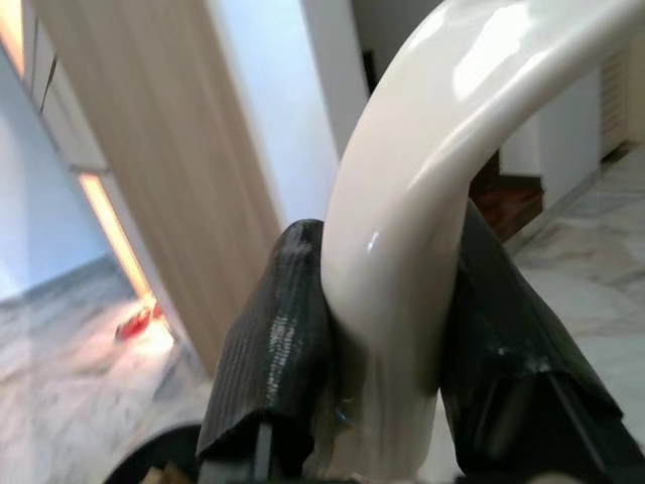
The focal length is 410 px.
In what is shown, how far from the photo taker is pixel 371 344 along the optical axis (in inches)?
2.49

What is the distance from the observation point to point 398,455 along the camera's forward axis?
3.17 inches

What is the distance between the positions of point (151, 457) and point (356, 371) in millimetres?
995

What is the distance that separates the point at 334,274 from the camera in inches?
2.43

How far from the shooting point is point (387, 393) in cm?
6.9

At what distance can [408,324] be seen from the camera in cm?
6.1

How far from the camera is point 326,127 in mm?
999

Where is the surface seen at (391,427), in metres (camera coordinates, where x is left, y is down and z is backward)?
(-0.013, 0.035, -0.075)

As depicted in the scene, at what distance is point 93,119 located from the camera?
1.027m

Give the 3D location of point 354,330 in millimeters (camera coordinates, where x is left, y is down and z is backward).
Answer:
(-5, 15, -63)

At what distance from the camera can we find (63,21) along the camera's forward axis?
0.973 meters

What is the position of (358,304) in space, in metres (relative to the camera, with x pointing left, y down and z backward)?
(-0.005, 0.010, -0.060)

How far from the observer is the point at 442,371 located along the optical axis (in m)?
0.068

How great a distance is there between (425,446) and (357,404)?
0.084 feet
